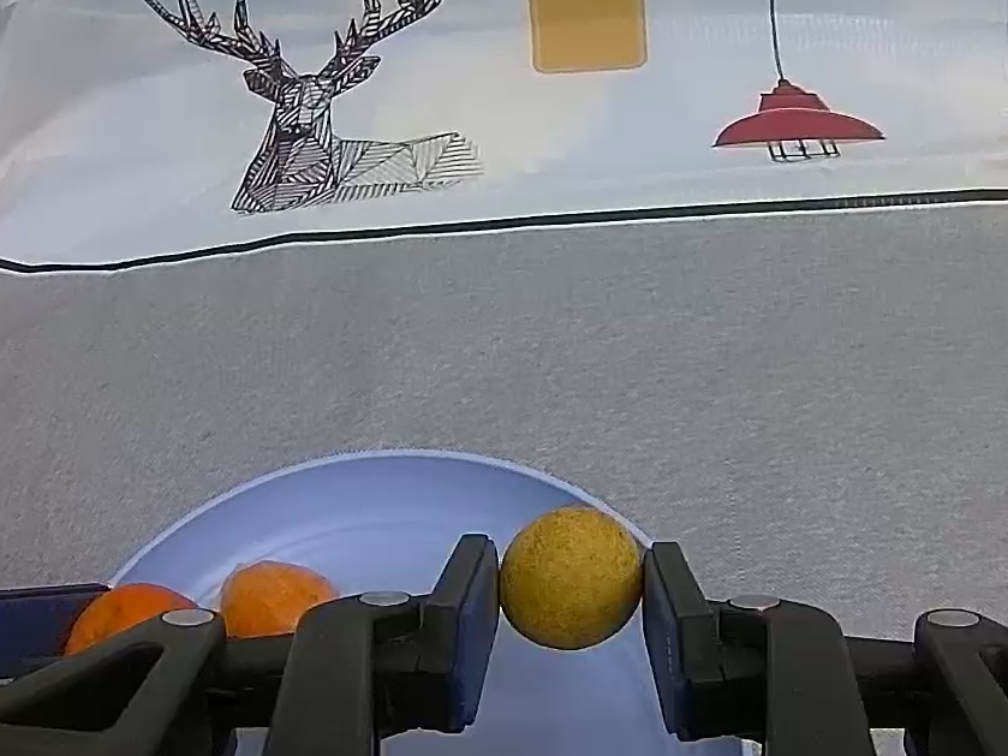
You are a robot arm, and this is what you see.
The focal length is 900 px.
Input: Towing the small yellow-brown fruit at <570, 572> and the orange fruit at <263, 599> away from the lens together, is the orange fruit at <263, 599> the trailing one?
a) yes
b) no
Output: b) no
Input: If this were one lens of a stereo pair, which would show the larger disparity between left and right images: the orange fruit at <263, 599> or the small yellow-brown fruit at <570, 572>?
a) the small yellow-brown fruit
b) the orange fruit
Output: a) the small yellow-brown fruit
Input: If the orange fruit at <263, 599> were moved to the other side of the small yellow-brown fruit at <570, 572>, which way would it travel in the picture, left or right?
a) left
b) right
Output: b) right
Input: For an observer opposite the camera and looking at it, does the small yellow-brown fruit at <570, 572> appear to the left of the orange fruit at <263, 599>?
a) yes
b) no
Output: a) yes
